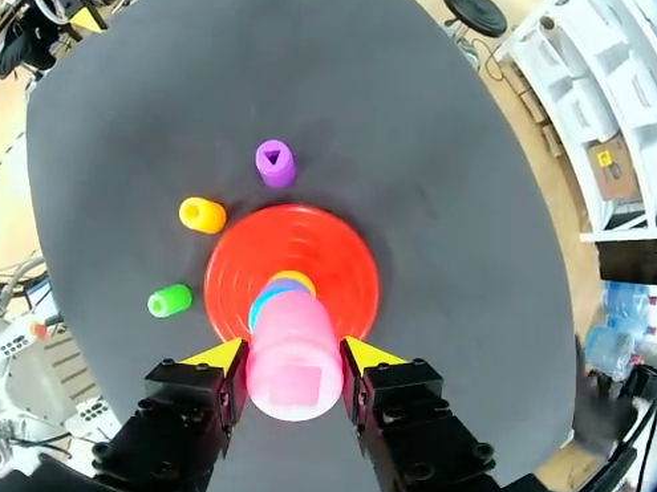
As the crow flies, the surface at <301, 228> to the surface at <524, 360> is 13.5 in.
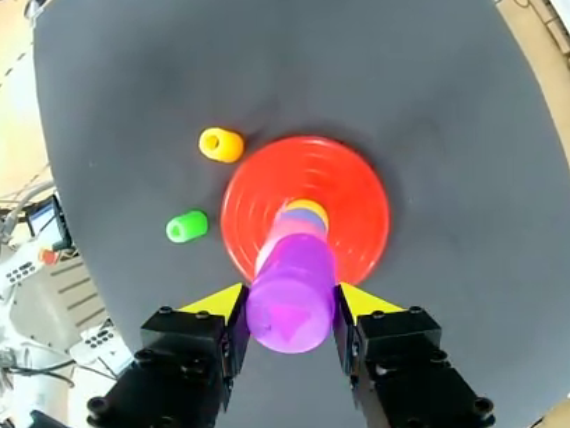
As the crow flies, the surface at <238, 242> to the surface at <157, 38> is 10.8 in.
